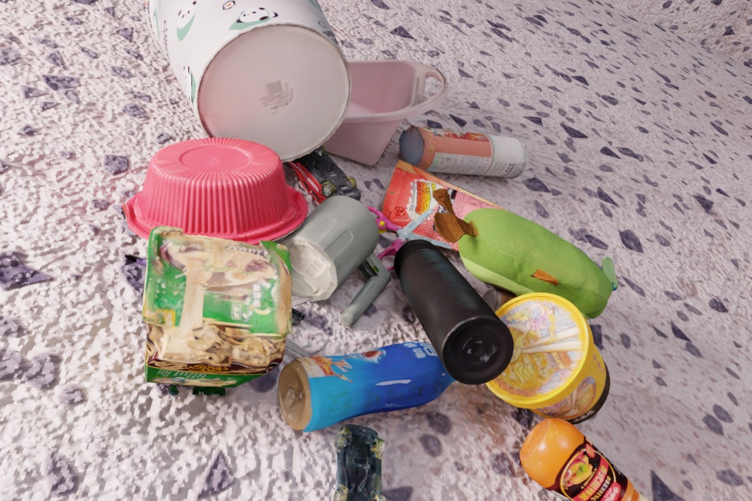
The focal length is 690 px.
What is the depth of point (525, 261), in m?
0.749
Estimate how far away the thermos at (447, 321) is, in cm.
72.5
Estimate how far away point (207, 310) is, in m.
0.530
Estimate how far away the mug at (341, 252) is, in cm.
76.4
